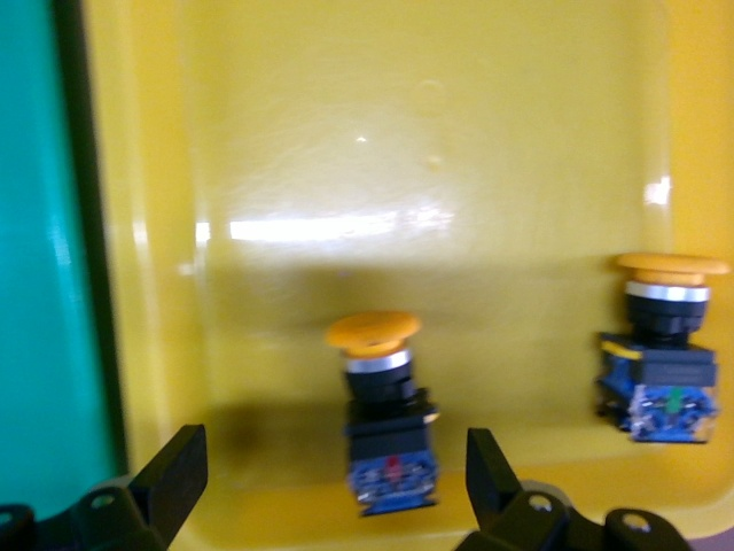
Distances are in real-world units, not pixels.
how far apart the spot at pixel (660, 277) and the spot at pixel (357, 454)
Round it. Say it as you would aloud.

fourteen centimetres

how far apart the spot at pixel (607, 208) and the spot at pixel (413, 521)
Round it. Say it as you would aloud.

sixteen centimetres

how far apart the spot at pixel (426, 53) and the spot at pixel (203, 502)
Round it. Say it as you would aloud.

twenty-two centimetres

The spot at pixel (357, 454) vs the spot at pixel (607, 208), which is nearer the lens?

the spot at pixel (357, 454)

